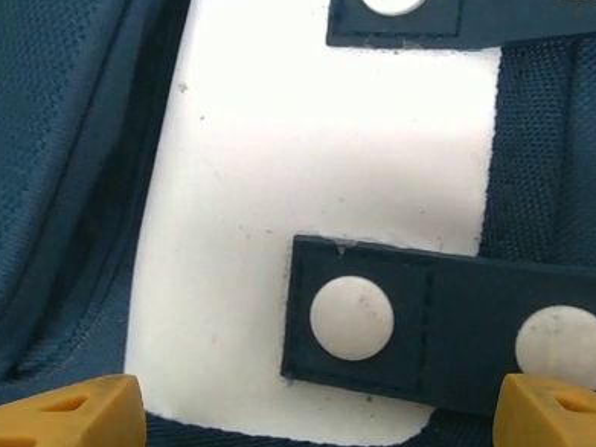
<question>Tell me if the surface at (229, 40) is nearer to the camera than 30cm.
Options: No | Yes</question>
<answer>Yes</answer>
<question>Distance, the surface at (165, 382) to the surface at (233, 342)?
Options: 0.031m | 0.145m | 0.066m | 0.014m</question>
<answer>0.014m</answer>
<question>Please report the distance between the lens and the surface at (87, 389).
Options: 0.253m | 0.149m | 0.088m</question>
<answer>0.088m</answer>
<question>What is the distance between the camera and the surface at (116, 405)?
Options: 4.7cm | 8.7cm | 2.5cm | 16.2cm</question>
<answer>8.7cm</answer>
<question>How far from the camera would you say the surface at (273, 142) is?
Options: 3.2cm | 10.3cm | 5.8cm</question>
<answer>10.3cm</answer>
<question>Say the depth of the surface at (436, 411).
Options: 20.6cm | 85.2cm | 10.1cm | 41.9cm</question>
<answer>10.1cm</answer>
